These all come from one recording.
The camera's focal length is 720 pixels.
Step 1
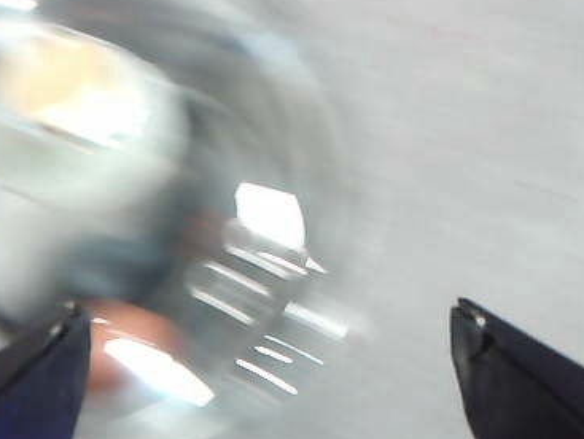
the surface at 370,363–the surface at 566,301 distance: 136 millimetres
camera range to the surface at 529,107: 514 millimetres
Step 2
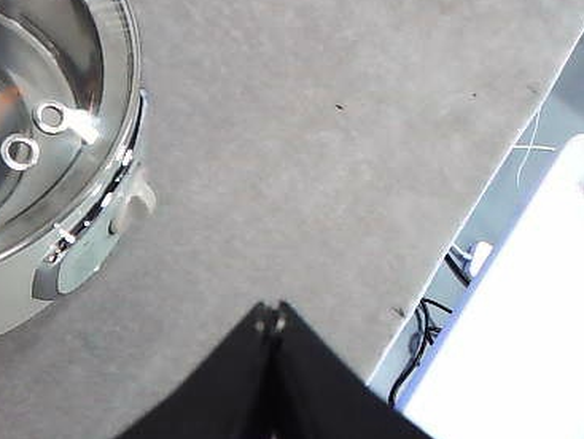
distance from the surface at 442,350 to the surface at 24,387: 297 millimetres
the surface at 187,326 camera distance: 452 millimetres
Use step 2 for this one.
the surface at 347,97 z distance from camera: 552 millimetres
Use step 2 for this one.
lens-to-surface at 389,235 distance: 517 millimetres
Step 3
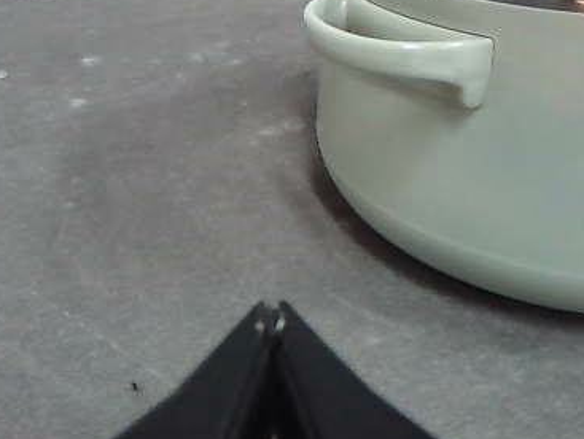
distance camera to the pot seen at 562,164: 244 millimetres
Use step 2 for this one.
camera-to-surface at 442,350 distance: 548 millimetres
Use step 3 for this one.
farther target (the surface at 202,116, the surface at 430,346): the surface at 202,116
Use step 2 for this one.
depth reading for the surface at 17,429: 403 millimetres
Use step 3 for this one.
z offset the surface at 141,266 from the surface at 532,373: 56 millimetres
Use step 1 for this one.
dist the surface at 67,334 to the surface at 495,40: 477 millimetres
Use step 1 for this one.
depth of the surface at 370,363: 430 millimetres
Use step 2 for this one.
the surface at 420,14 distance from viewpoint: 604 millimetres
